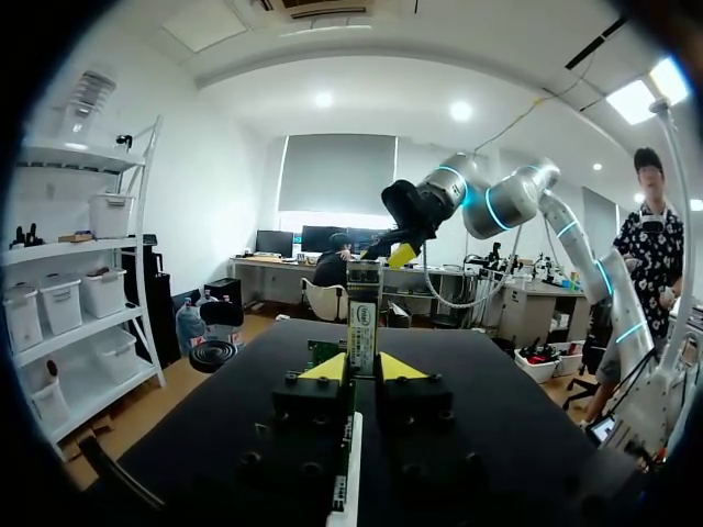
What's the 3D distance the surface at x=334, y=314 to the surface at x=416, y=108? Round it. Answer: Looks like 93 in.
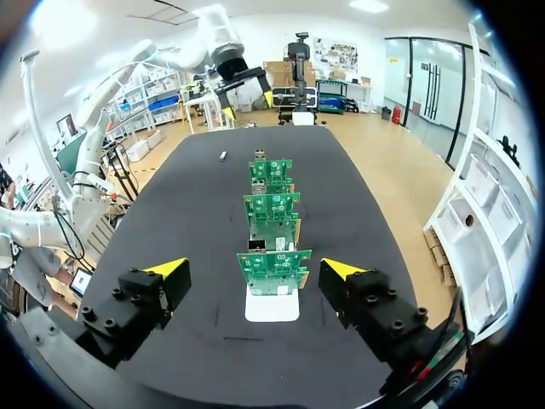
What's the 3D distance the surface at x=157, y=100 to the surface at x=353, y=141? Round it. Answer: Looks like 187 in.
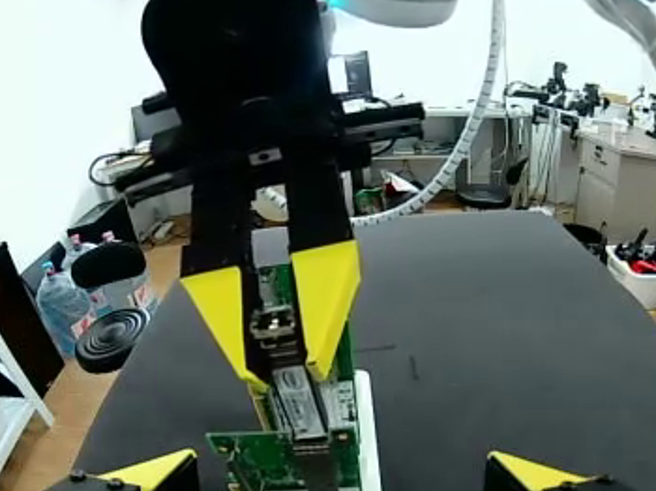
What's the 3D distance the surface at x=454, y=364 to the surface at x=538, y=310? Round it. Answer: Looks like 6 in.
